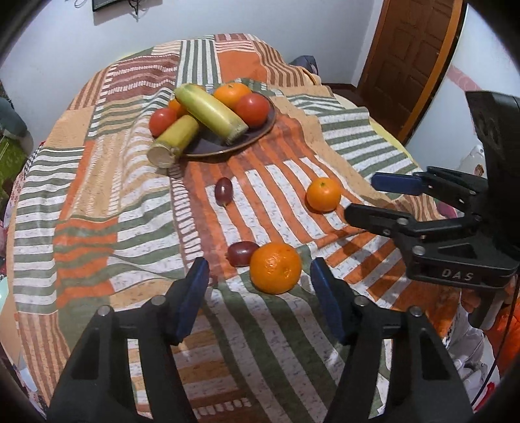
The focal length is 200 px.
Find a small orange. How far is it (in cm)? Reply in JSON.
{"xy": [275, 266], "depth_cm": 12.7}
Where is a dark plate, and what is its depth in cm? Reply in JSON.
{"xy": [206, 144], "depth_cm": 25.4}
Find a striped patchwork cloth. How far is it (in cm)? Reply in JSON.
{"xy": [105, 228], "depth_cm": 17.9}
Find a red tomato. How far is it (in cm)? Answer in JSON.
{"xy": [163, 118], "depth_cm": 23.2}
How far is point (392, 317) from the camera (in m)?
0.061
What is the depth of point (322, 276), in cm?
9.6
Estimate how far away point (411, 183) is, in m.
0.142
